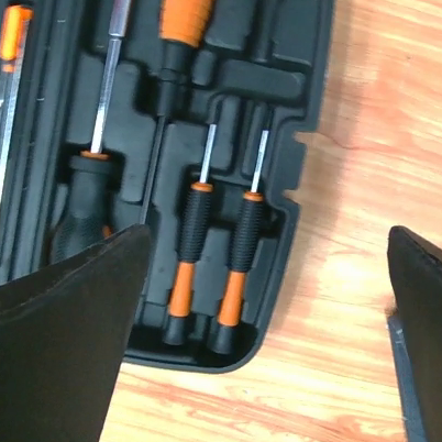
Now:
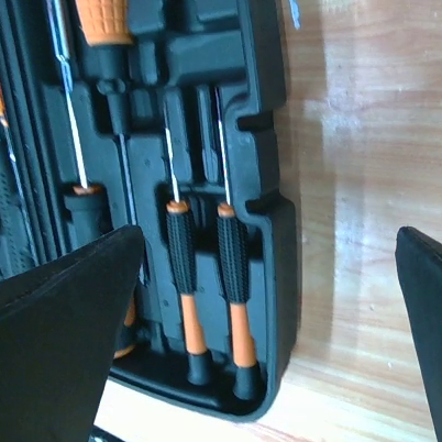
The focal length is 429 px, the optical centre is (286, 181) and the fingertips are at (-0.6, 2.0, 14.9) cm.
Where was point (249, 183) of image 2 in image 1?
[289, 180]
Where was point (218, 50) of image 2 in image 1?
[274, 80]
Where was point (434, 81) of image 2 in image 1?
[401, 143]
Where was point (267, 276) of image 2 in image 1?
[277, 252]
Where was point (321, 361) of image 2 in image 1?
[274, 329]
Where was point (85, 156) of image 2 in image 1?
[108, 125]
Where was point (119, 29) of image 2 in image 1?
[197, 36]
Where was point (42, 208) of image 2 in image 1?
[33, 162]
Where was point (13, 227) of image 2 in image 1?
out of view
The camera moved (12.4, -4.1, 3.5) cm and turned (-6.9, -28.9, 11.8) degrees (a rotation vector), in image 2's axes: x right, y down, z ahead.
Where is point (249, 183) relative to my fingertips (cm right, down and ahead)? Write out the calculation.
In image 1: (289, 180)
Lens distortion: small
With the camera's turn undone = (289, 180) rotated by (6.9, 28.9, -11.8) degrees = (520, 98)
Shift in x = 520 − 249 = 271 px
Pixels from centre = 520 − 286 = 234 px
Depth = (focal length × move right − pixels from centre × move ahead) ÷ shift = (429 × 12.4 − 234 × 3.5) ÷ 271 = (5319.6 − 819) ÷ 271 = 4500.6 ÷ 271 = 16.6 cm
Right of the camera = (x − centre x) × depth ÷ focal length = (249 − 286) × 16.6 ÷ 429 = -1.4 cm
Down from the camera = (y − centre y) × depth ÷ focal length = (183 − 181) × 16.6 ÷ 429 = 0.1 cm
From the fingertips = (right, down, depth) − fingertips = (-1.4, 0.1, 16.6) − (-0.6, 2.0, 14.9) = (-0.8, -1.9, 1.7) cm
Between the fingers? no
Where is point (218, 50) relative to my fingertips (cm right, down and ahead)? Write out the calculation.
In image 1: (274, 80)
Lens distortion: small
With the camera's turn undone = (274, 80) rotated by (6.9, 28.9, -11.8) degrees = (479, -11)
Shift in x = 479 − 218 = 261 px
Pixels from centre = 479 − 286 = 193 px
Depth = (focal length × move right − pixels from centre × move ahead) ÷ shift = (429 × 12.4 − 193 × 3.5) ÷ 261 = (5319.6 − 675.5) ÷ 261 = 4644.1 ÷ 261 = 17.8 cm
Right of the camera = (x − centre x) × depth ÷ focal length = (218 − 286) × 17.8 ÷ 429 = -2.8 cm
Down from the camera = (y − centre y) × depth ÷ focal length = (50 − 181) × 17.8 ÷ 429 = -5.4 cm
From the fingertips = (right, down, depth) − fingertips = (-2.8, -5.4, 17.8) − (-0.6, 2.0, 14.9) = (-2.2, -7.4, 2.9) cm
Between the fingers? no
